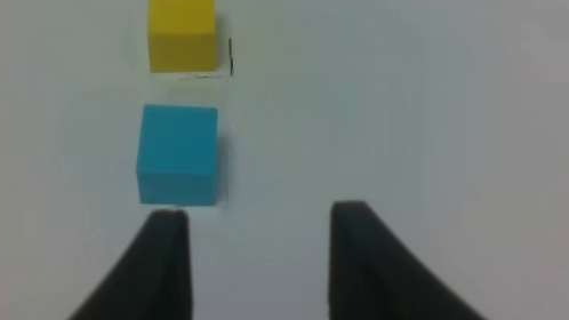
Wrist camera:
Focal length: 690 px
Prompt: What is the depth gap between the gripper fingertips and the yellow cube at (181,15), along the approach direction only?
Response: 11.8 inches

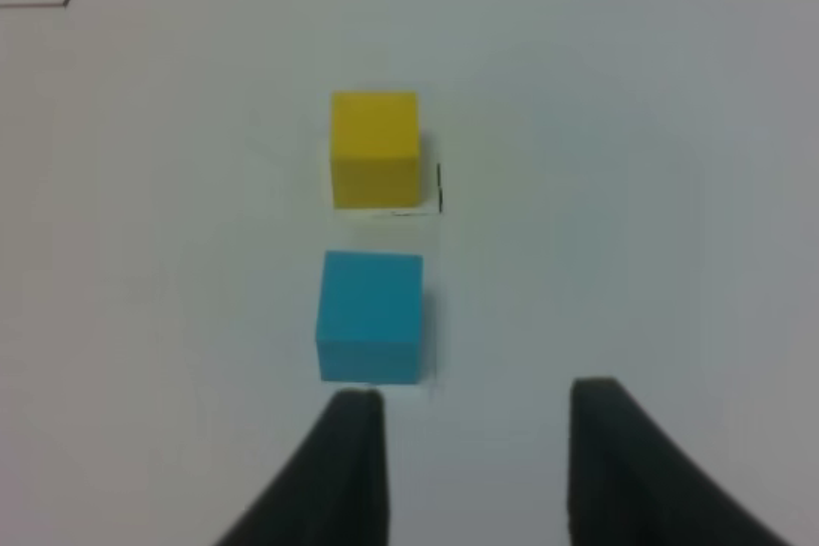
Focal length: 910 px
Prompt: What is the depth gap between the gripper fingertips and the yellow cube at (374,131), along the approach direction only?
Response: 11.8 inches

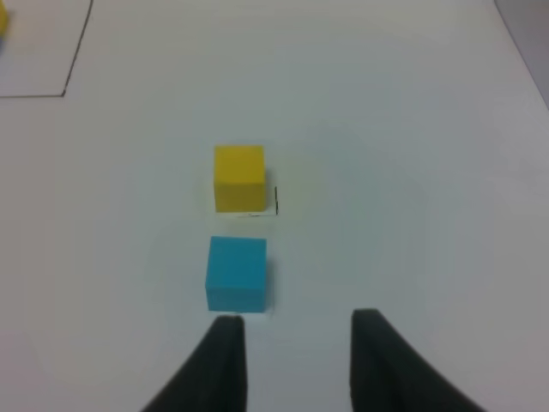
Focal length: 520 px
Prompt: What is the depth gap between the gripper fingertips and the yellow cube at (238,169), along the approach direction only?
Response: 11.8 inches

